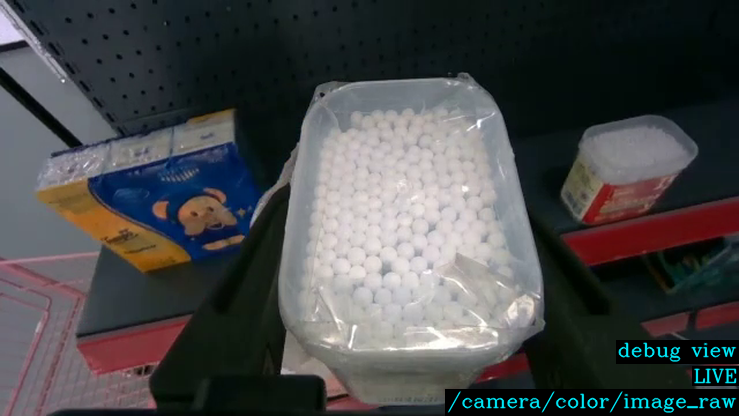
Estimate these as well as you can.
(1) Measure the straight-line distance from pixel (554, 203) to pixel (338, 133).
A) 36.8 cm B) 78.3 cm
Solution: A
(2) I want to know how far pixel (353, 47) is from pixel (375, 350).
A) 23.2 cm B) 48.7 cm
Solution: B
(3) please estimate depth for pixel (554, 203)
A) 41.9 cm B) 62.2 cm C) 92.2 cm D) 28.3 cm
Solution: A
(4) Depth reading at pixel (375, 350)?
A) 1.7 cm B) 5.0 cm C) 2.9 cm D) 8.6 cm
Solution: D
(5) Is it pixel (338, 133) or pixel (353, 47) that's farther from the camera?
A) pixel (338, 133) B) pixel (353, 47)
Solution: B
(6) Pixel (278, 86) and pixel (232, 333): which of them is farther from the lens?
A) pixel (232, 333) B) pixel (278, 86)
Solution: B
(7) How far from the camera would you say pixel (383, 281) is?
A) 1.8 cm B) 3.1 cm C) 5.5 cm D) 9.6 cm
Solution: D
